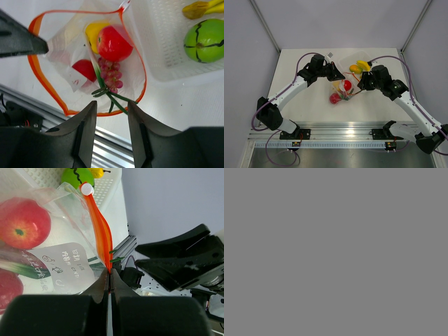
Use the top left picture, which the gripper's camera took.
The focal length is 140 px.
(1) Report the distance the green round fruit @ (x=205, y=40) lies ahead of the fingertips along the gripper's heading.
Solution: 13.5 cm
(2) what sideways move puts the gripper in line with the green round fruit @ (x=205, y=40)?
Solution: 16.5 cm right
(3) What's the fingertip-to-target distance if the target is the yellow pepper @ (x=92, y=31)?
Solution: 23.3 cm
